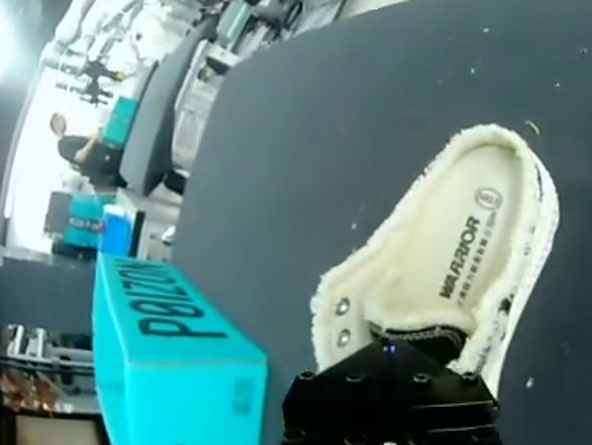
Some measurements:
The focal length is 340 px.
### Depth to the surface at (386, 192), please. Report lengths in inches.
10.3

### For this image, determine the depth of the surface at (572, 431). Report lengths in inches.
4.6

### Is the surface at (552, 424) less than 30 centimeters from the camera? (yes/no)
yes

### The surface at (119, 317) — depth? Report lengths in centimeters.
32.5

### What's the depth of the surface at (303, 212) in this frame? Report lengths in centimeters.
34.1

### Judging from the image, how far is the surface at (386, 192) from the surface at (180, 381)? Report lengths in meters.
0.253

